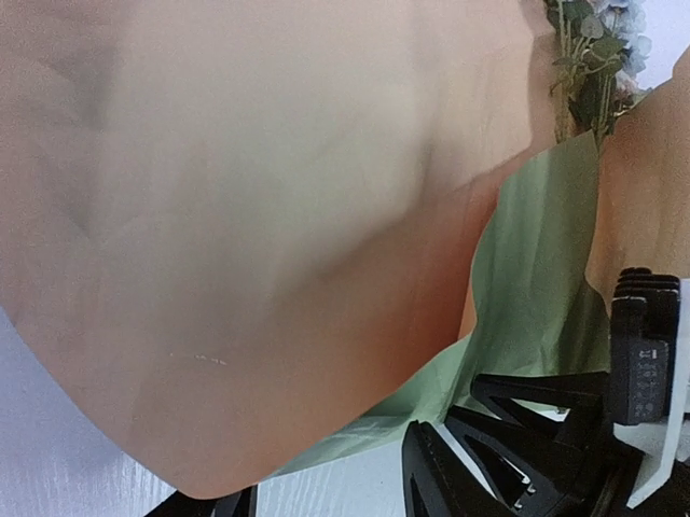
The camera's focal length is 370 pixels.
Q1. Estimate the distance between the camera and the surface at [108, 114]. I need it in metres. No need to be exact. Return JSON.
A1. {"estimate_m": 0.08}

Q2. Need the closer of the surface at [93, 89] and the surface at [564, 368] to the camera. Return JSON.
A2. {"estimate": "surface at [93, 89]"}

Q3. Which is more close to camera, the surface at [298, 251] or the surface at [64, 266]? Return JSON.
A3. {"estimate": "surface at [64, 266]"}

